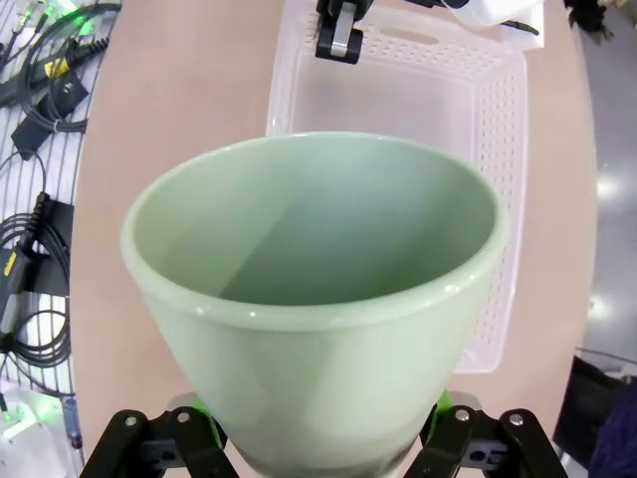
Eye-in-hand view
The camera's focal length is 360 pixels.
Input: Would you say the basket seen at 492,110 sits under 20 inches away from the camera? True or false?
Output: True
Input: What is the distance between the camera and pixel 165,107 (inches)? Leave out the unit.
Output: 12.3
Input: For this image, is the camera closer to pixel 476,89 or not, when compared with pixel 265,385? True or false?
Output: False
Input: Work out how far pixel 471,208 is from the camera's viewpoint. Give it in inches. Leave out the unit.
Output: 3.5
